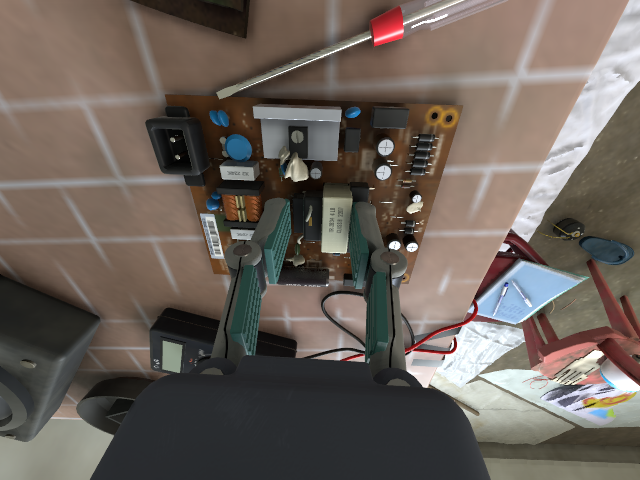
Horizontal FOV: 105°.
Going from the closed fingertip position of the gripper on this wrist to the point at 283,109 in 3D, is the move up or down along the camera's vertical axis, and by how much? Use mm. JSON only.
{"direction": "up", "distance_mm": 56}

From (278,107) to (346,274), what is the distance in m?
0.118

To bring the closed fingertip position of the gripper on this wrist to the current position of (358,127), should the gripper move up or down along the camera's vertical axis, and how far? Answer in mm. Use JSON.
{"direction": "up", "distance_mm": 55}

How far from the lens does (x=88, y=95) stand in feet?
0.428

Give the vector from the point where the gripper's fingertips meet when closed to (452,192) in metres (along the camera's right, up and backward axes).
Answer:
(0.082, 0.025, -0.015)

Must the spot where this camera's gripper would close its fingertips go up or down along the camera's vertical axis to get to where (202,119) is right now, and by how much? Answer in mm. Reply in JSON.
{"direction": "up", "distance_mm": 59}

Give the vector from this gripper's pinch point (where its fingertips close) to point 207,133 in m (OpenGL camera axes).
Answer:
(-0.061, 0.054, 0.002)

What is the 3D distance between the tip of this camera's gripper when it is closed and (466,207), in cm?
9.7

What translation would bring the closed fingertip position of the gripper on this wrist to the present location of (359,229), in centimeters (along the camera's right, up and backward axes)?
(2.0, 0.1, 1.7)

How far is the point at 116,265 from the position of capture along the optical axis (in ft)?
0.644

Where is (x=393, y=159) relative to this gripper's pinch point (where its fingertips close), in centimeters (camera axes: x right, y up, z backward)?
(4.2, 4.1, -0.1)

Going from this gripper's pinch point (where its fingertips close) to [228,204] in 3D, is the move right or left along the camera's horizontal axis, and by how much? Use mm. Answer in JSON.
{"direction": "left", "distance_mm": 52}

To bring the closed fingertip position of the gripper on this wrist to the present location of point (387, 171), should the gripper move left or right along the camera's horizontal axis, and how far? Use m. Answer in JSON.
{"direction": "right", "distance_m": 0.036}

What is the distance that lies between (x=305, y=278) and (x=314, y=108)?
0.106 meters

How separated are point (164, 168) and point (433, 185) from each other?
0.150m

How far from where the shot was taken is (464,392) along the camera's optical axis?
1686mm

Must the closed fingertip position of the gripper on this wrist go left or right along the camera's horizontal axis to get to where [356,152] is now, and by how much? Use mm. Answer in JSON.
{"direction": "right", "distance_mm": 20}

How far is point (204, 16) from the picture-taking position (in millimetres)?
107

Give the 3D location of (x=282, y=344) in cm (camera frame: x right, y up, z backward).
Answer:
(-3.5, -9.7, -22.9)

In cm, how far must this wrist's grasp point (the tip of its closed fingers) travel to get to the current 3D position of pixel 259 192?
4.0
